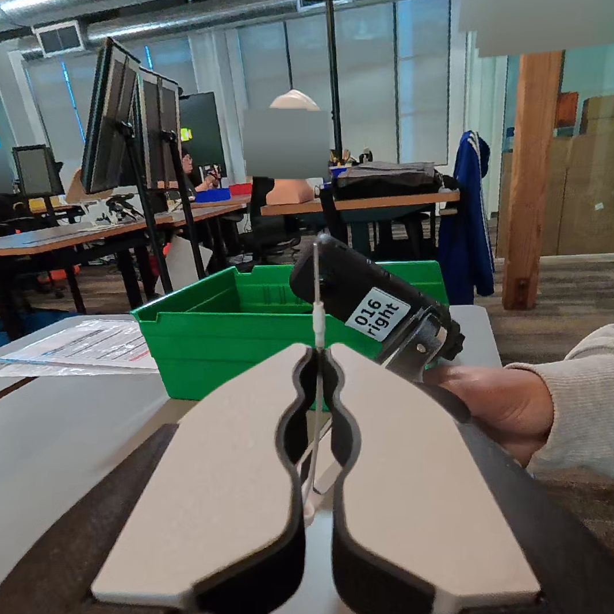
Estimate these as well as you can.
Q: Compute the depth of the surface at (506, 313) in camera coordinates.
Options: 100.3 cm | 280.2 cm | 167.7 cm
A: 280.2 cm
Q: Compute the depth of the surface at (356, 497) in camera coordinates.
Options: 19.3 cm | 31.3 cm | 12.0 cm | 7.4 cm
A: 7.4 cm
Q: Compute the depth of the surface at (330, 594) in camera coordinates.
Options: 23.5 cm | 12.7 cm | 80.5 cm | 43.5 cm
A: 23.5 cm
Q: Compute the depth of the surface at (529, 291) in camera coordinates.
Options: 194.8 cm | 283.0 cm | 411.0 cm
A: 283.0 cm
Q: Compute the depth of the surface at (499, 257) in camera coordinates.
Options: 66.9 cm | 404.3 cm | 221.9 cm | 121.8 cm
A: 404.3 cm
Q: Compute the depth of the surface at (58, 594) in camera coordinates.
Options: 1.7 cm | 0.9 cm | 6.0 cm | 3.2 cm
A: 6.0 cm
